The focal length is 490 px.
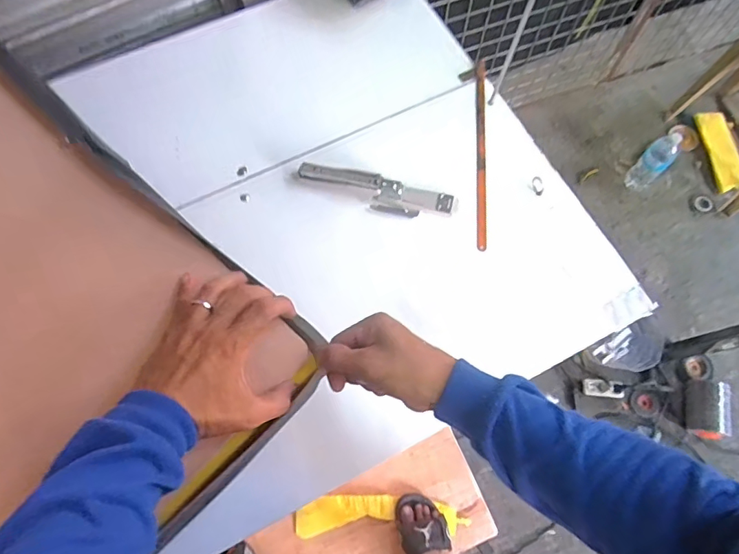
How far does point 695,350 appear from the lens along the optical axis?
1435mm

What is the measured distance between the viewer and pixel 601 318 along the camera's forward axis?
0.609m

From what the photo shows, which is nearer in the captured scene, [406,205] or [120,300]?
[120,300]

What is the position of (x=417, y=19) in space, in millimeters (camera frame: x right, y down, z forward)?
(75, -403, 764)

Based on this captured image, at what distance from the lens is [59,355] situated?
476 mm

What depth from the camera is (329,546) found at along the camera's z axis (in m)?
1.279

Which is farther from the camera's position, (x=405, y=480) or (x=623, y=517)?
(x=405, y=480)

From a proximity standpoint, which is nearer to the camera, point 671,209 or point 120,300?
point 120,300

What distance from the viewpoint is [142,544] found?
12.73 inches

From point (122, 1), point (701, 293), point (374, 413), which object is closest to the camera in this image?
point (374, 413)

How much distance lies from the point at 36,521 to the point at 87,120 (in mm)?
530

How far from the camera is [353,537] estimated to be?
1.285 meters

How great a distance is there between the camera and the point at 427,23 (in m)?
0.762

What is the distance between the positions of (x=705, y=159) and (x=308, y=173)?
1.609 metres

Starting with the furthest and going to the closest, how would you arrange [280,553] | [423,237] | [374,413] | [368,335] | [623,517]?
[280,553], [423,237], [374,413], [368,335], [623,517]

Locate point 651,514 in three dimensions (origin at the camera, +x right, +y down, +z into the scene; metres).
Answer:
(0.200, 0.169, 0.348)

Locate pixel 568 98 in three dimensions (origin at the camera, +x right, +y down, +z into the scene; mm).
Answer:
(659, -590, 1617)

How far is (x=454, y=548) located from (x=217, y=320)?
114.4 centimetres

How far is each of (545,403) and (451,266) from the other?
0.259 meters

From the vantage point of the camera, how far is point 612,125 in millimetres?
1815

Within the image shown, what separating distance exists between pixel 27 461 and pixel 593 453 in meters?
0.477

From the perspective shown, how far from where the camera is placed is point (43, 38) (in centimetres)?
71.3

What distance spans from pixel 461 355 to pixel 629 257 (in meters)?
1.168
